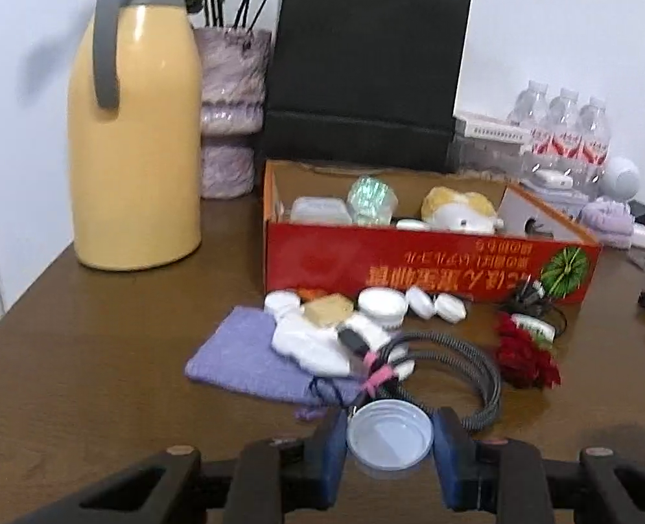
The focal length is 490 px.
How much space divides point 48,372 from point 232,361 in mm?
135

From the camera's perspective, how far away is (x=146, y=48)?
37.3 cm

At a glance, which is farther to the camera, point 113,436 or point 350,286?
point 350,286

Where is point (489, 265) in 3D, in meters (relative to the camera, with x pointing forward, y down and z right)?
(0.412, 0.002, 0.148)

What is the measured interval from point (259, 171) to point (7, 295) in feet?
1.966

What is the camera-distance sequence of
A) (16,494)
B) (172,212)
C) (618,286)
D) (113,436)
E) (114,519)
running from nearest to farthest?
1. (114,519)
2. (16,494)
3. (113,436)
4. (172,212)
5. (618,286)

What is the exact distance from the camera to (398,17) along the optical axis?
57.0 cm

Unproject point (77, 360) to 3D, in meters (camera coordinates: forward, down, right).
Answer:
(0.309, 0.065, -0.178)

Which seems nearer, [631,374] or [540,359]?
[540,359]

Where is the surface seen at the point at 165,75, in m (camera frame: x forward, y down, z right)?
(0.392, -0.166, -0.143)

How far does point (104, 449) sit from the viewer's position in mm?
238

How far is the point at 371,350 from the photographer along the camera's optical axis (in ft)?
0.949

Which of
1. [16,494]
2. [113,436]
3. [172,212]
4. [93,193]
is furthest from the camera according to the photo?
[172,212]

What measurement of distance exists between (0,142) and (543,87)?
3.043 feet

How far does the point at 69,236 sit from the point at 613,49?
1009 mm

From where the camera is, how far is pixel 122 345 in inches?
12.97

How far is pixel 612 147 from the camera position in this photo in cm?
74.6

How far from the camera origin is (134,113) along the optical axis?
1.267ft

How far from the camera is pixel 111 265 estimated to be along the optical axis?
432 millimetres

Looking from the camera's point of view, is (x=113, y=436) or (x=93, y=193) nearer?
(x=113, y=436)

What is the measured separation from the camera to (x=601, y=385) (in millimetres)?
317

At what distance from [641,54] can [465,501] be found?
0.895 meters

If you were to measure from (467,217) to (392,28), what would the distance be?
274mm
